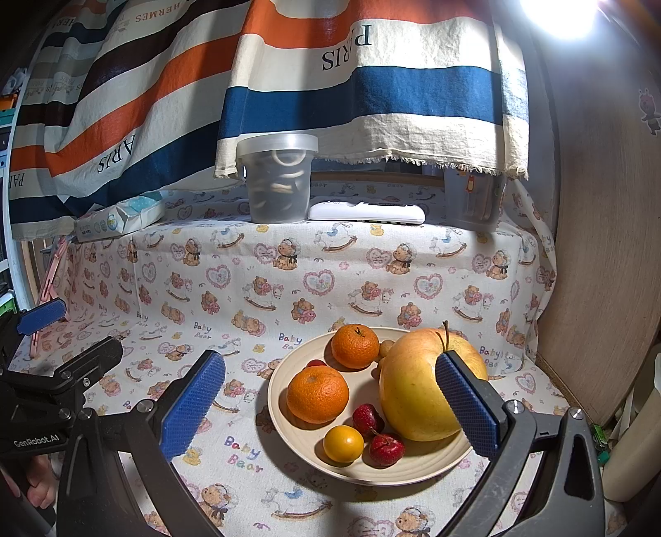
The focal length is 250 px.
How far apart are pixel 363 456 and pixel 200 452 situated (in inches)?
5.16

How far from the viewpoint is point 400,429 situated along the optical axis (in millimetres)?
154

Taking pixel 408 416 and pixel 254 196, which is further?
pixel 254 196

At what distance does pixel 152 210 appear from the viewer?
0.35 metres

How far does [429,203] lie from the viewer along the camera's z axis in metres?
0.37

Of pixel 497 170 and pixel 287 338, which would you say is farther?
pixel 287 338

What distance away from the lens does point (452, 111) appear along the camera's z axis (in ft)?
0.63

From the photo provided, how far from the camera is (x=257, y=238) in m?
0.29

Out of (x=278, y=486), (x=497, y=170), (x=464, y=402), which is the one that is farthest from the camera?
(x=497, y=170)

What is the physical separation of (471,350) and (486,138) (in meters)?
0.20

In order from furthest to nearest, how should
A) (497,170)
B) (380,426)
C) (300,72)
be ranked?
(300,72)
(497,170)
(380,426)

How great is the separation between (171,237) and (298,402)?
0.28 m

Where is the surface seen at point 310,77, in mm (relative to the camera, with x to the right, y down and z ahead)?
(-30, -298, 287)

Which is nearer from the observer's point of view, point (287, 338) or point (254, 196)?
point (254, 196)

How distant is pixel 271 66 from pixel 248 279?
311 mm

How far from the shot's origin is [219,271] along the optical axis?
1.007 ft

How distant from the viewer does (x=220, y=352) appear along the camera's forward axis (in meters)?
0.29

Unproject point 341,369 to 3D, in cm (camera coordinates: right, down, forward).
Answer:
(1.1, 9.6, 25.8)

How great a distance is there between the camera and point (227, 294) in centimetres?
31.6

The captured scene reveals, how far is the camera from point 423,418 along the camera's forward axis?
5.52 inches

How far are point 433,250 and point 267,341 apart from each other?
0.23 m

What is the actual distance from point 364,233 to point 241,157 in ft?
0.56

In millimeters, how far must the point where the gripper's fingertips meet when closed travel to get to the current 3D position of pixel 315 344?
150

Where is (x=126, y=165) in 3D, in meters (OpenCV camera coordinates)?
(-0.344, -0.191, 0.289)

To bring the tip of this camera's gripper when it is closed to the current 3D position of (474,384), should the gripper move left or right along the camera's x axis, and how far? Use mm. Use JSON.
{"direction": "right", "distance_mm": 49}

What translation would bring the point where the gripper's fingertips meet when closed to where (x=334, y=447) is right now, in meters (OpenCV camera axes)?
(0.001, 0.080, 0.018)

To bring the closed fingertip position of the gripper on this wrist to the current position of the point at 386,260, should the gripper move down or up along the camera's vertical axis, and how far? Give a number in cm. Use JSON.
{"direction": "up", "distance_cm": 5.8}
